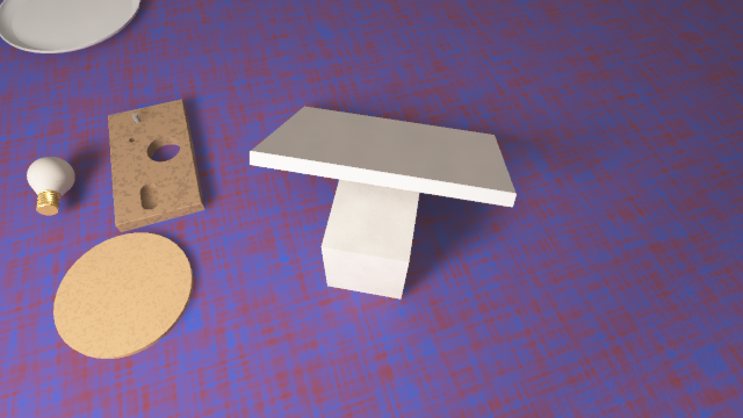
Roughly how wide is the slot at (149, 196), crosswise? 1.3 cm
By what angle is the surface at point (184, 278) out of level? 0°
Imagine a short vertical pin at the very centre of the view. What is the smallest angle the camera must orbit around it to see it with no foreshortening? 58°
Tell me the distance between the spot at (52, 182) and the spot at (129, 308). 11.7 cm
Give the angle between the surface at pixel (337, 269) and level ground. 90°
